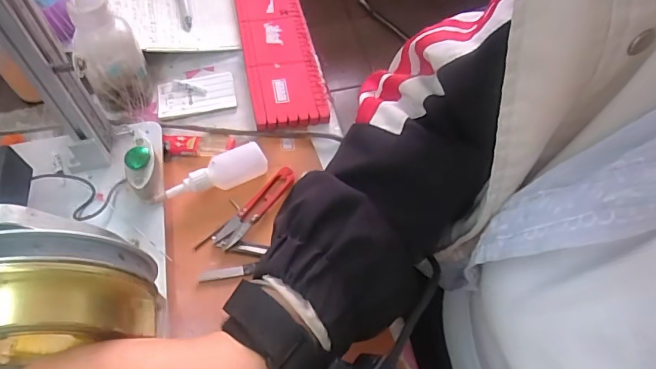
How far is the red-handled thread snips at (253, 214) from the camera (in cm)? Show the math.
Edge pixels: (293, 171), (218, 246)
Actual size: about 10.2 cm
Apparent size = sqrt((293 - 218)^2 + (246 - 171)^2) = 106 px
Focal length: about 450 px
Distance = focal length * actual size / apparent size = 450 * 10.2 / 106 = 43.3 cm
